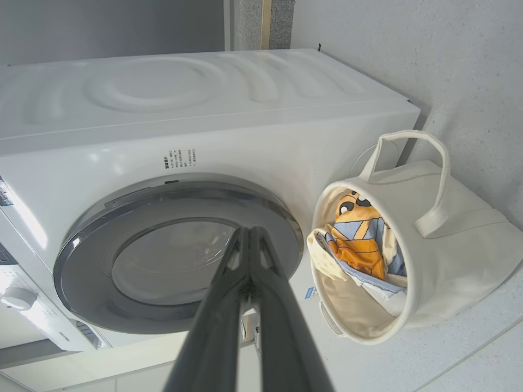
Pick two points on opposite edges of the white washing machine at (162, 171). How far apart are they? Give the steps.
True span ≈ 71.4 cm
Opposite edges: (153, 56), (175, 331)
Span in the image = √((175 − 153)² + (331 − 56)²) = 276 px
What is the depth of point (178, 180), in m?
0.449
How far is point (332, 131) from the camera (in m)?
0.482
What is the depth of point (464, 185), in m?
0.486
